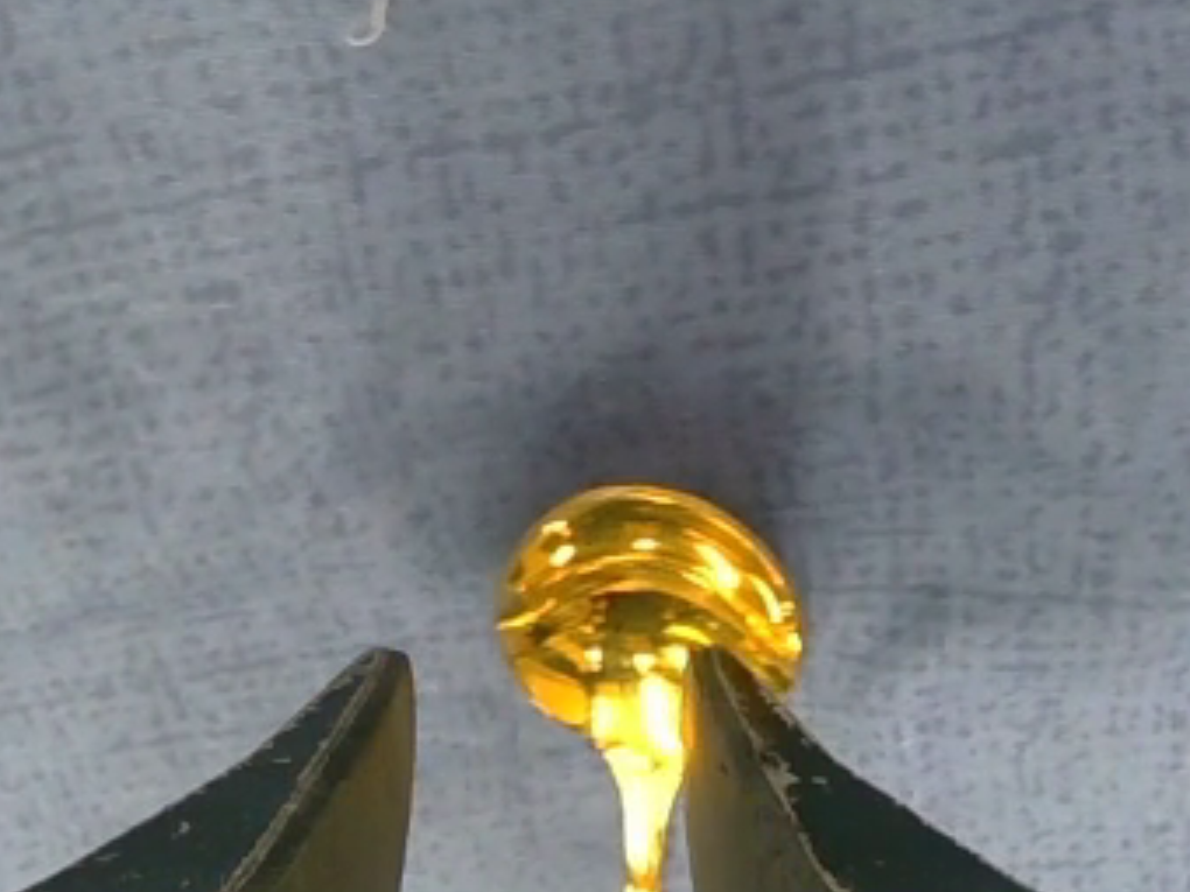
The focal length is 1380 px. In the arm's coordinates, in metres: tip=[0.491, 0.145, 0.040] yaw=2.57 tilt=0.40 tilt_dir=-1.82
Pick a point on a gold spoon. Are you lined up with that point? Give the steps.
Gold spoon: at (635, 575)
Spot straight below the gripper: (546, 651)
Error right in the picture ≈ 0.009 m
Error up in the picture ≈ 0.010 m
Picture right, in the arm's axes = (cos(yaw), sin(yaw)) = (cos(2.57), sin(2.57)) = (-0.841, 0.541)
Picture up, in the arm's axes = (-sin(yaw), cos(yaw)) = (-0.541, -0.841)
Move = error right × picture right + error up × picture up = 0.009 × (-0.841, 0.541) + 0.010 × (-0.541, -0.841) = (-0.013, -0.004) m
New position = tip + move = (0.491, 0.145) + (-0.013, -0.004) = (0.478, 0.141) m
Distance to move = √((-0.013)² + (-0.004)²) = 0.014 m
Lined up (within 0.02 m)? 0.014 < 0.02, so yes
